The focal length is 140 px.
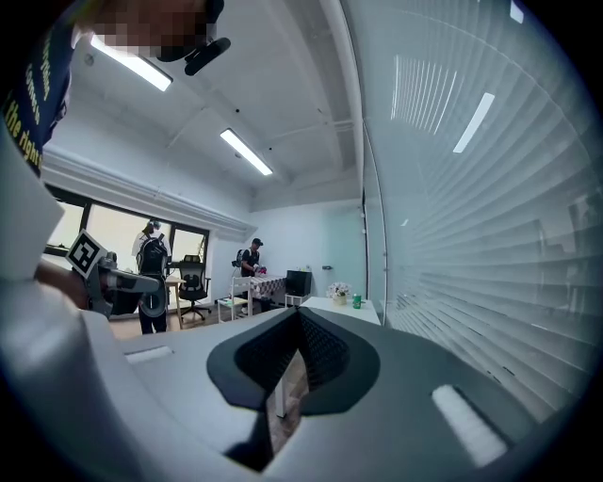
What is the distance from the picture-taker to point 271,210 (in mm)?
3943

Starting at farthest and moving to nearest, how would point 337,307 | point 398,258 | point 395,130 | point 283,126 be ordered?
point 283,126, point 337,307, point 398,258, point 395,130

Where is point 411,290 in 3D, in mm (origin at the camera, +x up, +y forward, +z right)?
(-206, 448, 429)

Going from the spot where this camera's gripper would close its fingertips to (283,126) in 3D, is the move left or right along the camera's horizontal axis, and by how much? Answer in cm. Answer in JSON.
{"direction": "left", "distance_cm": 33.5}

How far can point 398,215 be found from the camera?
1.999 ft

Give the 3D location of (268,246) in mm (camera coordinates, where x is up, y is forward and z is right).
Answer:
(-235, 3744, -885)

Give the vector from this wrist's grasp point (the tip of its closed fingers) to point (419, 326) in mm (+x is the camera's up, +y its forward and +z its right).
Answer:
(-236, 226, 393)

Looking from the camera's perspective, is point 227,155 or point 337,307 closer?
point 337,307

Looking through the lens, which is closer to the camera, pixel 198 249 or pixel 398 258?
pixel 398 258

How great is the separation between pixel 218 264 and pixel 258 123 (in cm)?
328.0

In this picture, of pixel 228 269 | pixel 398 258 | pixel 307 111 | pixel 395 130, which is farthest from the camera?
pixel 228 269

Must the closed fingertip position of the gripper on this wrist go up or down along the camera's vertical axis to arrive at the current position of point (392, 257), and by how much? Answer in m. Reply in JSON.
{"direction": "down", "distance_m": 0.062}

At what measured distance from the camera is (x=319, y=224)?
3317mm

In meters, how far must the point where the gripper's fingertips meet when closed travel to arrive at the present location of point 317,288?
3.19

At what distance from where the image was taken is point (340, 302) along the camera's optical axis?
1.17 m

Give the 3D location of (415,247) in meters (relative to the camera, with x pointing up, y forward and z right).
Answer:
(-0.035, 0.422, 0.411)

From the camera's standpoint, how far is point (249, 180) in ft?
12.78

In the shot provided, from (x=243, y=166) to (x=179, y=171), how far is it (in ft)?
5.05

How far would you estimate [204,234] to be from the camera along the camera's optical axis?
318.1 cm

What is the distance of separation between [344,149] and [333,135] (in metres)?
0.74

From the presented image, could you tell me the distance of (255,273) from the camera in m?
3.17

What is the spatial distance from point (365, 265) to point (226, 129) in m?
3.46

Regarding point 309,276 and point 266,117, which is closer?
point 266,117

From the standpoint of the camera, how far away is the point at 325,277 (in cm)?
304.1

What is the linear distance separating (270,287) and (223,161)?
3.17 metres

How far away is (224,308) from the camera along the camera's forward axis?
2815mm

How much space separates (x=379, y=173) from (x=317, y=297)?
4.184 ft
